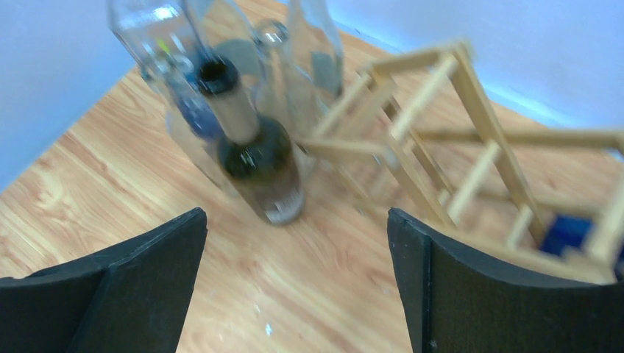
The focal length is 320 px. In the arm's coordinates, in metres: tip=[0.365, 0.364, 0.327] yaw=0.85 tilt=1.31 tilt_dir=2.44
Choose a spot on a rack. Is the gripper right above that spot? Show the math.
Rack: at (341, 143)
Going straight down, the gripper lands at: (319, 286)
Offset right in the picture ~ 0.027 m
Offset up in the picture ~ 0.092 m
Picture right, in the arm's axes = (cos(yaw), sin(yaw)) = (cos(0.85), sin(0.85)) = (0.660, 0.751)
Picture up, in the arm's axes = (-sin(yaw), cos(yaw)) = (-0.751, 0.660)
Move = offset right * picture right + offset up * picture up = 0.027 * (0.660, 0.751) + 0.092 * (-0.751, 0.660) = (-0.051, 0.081) m
Target = tip + move = (0.365, 0.364) + (-0.051, 0.081) = (0.314, 0.445) m
Length of the move = sqrt((-0.051)**2 + 0.081**2) = 0.096 m
Lined up (within 0.02 m)? 0.096 >= 0.02, so no
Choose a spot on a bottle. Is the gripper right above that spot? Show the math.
Bottle: at (254, 147)
Going straight down, the gripper lands at: (319, 286)
Offset right in the picture ~ -0.047 m
Offset up in the picture ~ 0.092 m
Picture right, in the arm's axes = (cos(yaw), sin(yaw)) = (cos(0.85), sin(0.85)) = (0.660, 0.751)
Picture up, in the arm's axes = (-sin(yaw), cos(yaw)) = (-0.751, 0.660)
Move = offset right * picture right + offset up * picture up = -0.047 * (0.660, 0.751) + 0.092 * (-0.751, 0.660) = (-0.100, 0.025) m
Target = tip + move = (0.365, 0.364) + (-0.100, 0.025) = (0.265, 0.389) m
Length of the move = sqrt((-0.100)**2 + 0.025**2) = 0.103 m
Lined up (within 0.02 m)? 0.103 >= 0.02, so no
